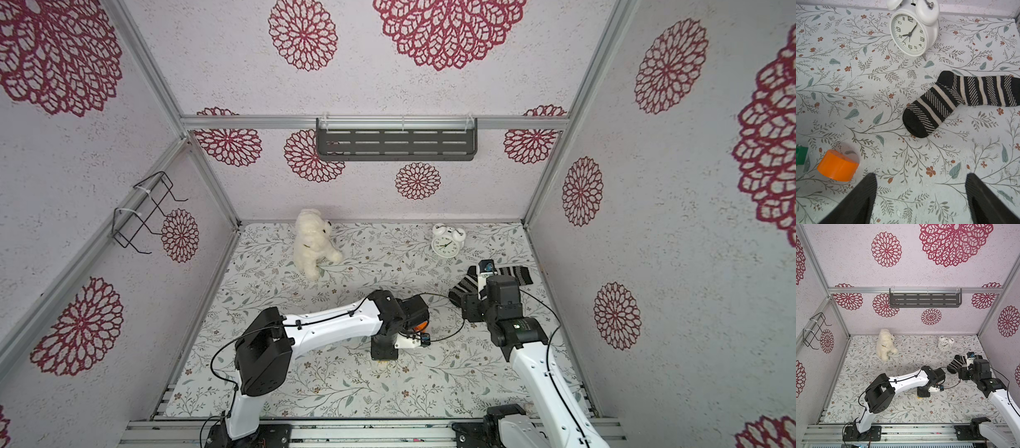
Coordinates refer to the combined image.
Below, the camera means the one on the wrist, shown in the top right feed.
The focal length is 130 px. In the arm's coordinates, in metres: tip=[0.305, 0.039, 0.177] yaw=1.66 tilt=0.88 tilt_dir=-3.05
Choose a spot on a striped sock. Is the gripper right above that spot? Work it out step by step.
Striped sock: pixel (966, 98)
Spot straight below the gripper: (920, 174)
Gap right in the image ≈ 0.107 m
Gap up in the image ≈ 0.155 m
Image right, in the arm's axes = (cos(yaw), sin(yaw)) = (cos(1.66), sin(1.66)) = (-0.089, 0.996)
Image up, in the arm's axes = (-sin(yaw), cos(yaw)) = (-0.996, -0.089)
Move = gap right × image right + gap up × image up = 0.107 × (-0.089, 0.996) + 0.155 × (-0.996, -0.089) = (-0.164, 0.093) m
Target = tip + move = (0.305, 0.039) + (-0.164, 0.093) = (0.141, 0.132) m
Distance to move = √((-0.164)² + 0.093²) = 0.189 m
Lined up (within 0.02 m)? 0.189 ≥ 0.02, so no
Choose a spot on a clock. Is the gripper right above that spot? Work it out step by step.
Clock: pixel (911, 33)
Spot straight below the gripper: (920, 174)
Gap right in the image ≈ -0.025 m
Gap up in the image ≈ 0.279 m
Image right, in the arm's axes = (cos(yaw), sin(yaw)) = (cos(1.66), sin(1.66)) = (-0.089, 0.996)
Image up, in the arm's axes = (-sin(yaw), cos(yaw)) = (-0.996, -0.089)
Move = gap right × image right + gap up × image up = -0.025 × (-0.089, 0.996) + 0.279 × (-0.996, -0.089) = (-0.276, -0.050) m
Target = tip + move = (0.305, 0.039) + (-0.276, -0.050) = (0.029, -0.011) m
Distance to move = √((-0.276)² + (-0.050)²) = 0.280 m
Lined up (within 0.02 m)? 0.280 ≥ 0.02, so no
